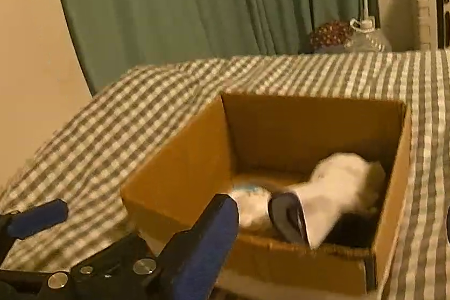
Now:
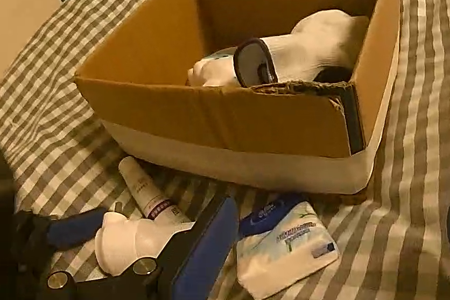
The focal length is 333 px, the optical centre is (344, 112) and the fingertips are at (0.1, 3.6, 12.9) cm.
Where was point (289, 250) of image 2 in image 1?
out of view
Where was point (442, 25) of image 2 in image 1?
[444, 167]
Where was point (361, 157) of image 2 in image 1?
[373, 294]
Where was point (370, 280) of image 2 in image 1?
out of view
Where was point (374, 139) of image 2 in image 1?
[384, 277]
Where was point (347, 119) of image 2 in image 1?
[367, 274]
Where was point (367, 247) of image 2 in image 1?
out of view
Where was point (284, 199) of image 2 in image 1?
out of view
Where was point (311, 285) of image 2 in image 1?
out of view
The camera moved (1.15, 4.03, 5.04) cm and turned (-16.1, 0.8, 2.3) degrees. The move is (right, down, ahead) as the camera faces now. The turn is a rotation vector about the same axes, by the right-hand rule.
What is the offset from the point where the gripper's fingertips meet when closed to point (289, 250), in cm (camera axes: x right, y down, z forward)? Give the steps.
Same point in image 1: out of view, so can't triangulate
Depth ≈ 15.8 cm
Right of the camera ≈ -2.8 cm
Down from the camera ≈ 7.0 cm
From the fingertips = (right, down, depth) - fingertips = (-2.8, 7.0, 15.8) - (0.1, 3.6, 12.9) = (-2.9, 3.4, 2.9) cm
Between the fingers? no
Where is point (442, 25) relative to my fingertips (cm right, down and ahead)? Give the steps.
Same point in image 1: (444, 167)
Lens distortion: too large to triangulate
Depth ≈ 30.9 cm
Right of the camera ≈ 9.7 cm
Down from the camera ≈ -8.5 cm
From the fingertips = (right, down, depth) - fingertips = (9.7, -8.5, 30.9) - (0.1, 3.6, 12.9) = (9.6, -12.1, 18.0) cm
Between the fingers? no
